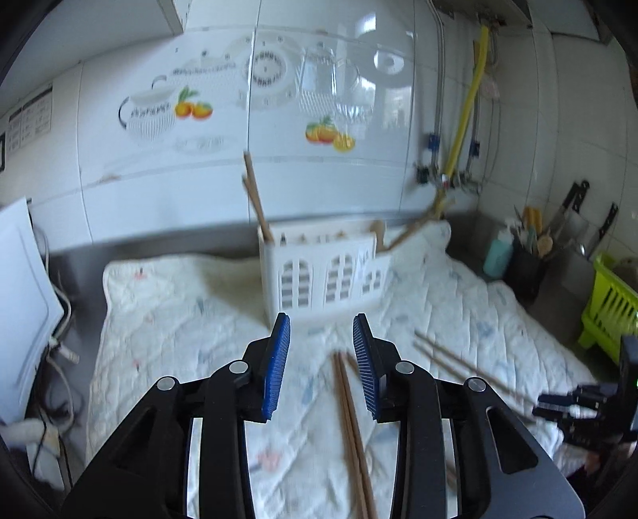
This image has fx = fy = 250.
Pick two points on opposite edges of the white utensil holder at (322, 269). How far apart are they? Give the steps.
Real size: about 14.4 cm
Opposite edges: (321, 219), (330, 317)
Size in the image = sqrt((330 - 321)^2 + (317 - 219)^2) = 98 px
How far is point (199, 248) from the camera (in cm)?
39.2
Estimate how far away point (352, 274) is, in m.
0.34
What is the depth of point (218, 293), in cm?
40.8
